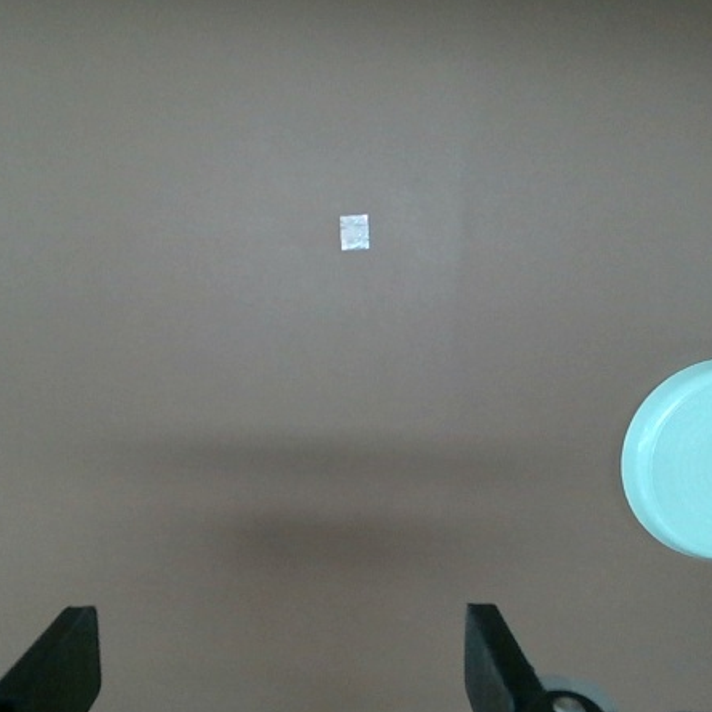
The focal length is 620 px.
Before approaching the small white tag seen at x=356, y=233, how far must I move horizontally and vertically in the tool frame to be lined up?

4.0 cm to the right, 15.8 cm up

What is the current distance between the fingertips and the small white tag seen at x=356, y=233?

roughly 41.5 cm

